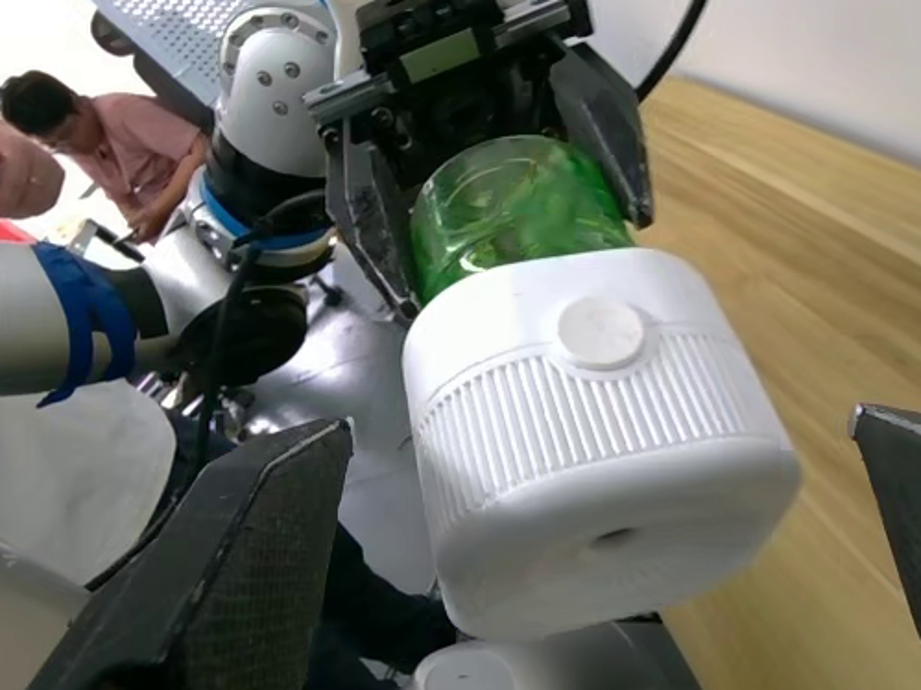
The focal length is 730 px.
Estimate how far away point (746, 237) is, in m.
0.55
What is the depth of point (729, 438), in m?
0.10
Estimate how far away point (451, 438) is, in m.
0.10
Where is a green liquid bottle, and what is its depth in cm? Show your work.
Location: (514, 200)
Edges: (412, 235), (603, 180)
Size in pixels = √((603 - 412)² + (235 - 180)²) = 199 px
Actual size ≈ 4.4 cm
Depth = focal length · actual size / size in pixels = 730 · 4.4 / 199 = 16.1 cm
